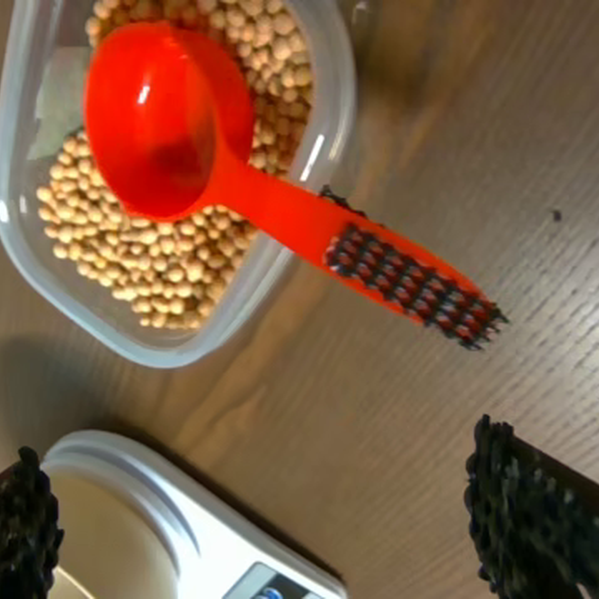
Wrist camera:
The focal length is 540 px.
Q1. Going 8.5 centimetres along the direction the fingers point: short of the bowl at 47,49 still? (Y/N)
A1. Y

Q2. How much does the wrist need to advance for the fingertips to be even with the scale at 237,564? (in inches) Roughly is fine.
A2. 7 inches

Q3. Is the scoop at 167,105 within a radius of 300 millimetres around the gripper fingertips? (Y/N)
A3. Y

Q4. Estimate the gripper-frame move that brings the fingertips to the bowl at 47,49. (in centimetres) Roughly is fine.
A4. 7 centimetres left, 7 centimetres up, 14 centimetres forward

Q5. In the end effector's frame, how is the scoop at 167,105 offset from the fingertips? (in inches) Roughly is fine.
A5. 1 inch left, 2 inches up, 5 inches forward

